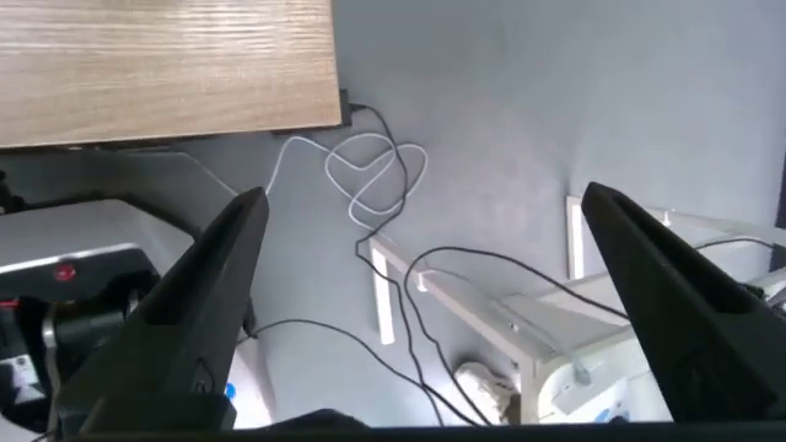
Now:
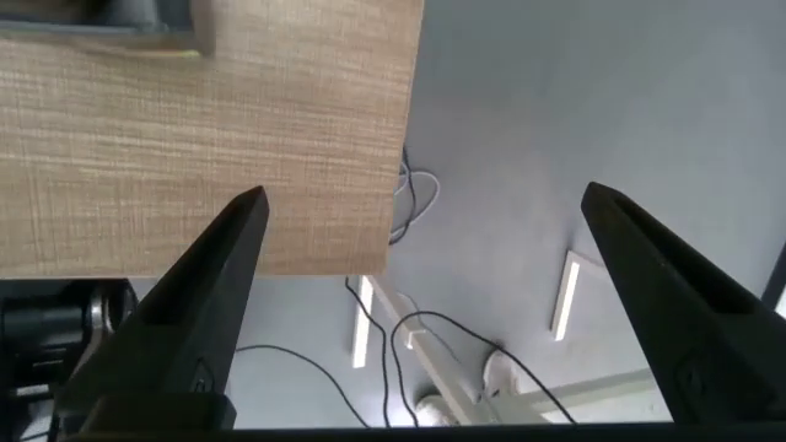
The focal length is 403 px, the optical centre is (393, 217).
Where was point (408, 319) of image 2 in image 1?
[416, 264]
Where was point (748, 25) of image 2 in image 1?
out of view
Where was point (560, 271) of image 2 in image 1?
[564, 218]
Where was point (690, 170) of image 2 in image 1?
[667, 94]
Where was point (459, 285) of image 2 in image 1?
[468, 246]
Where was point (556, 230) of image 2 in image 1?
[549, 176]
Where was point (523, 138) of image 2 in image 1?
[494, 94]
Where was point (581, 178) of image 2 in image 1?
[560, 122]
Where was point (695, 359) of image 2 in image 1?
on the gripper
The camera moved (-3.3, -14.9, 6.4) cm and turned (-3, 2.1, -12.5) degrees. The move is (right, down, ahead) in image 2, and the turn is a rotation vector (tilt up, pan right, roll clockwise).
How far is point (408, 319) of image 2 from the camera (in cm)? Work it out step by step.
Same point in image 1: (416, 264)
Lens distortion: small
Without the rotation = (416, 264) rotated by (3, -2.1, 12.5) degrees = (393, 245)
Disparity in y = 245 - 319 = -74 px
Pixels from centre = 245 - 217 = 28 px
Depth = (focal length * move down - pixels from centre * move ahead) / disparity = (403 * (-14.9) - 28 * 6.4) / (-74) = (-6004.7 - 179.2) / (-74) = -6183.9 / (-74) = 83.6 cm
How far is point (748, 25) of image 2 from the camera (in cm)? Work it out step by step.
Same point in image 1: out of view, so can't triangulate
Depth ≈ 147.4 cm
